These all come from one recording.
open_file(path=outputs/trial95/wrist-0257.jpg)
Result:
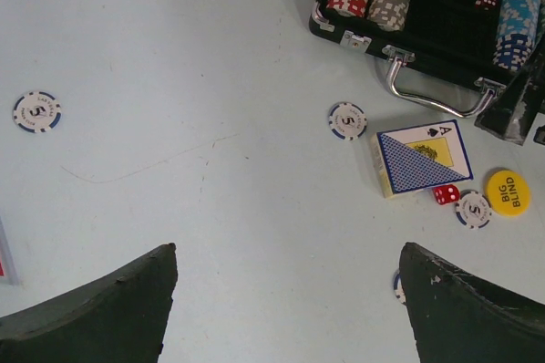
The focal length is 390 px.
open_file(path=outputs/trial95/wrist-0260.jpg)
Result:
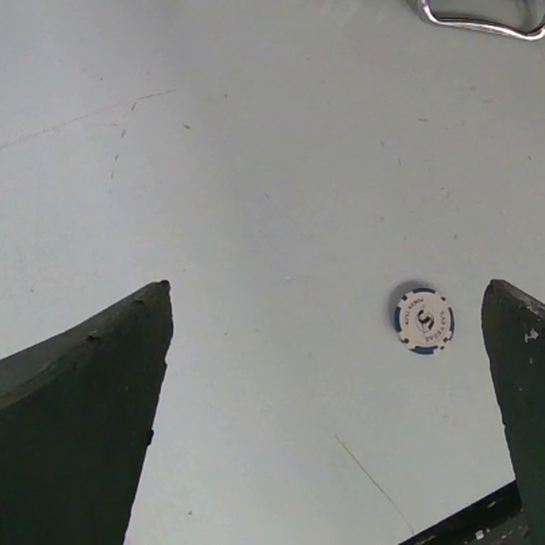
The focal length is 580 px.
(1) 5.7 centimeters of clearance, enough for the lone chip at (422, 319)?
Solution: Yes
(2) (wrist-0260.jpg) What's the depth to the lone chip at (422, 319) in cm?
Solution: 37.4
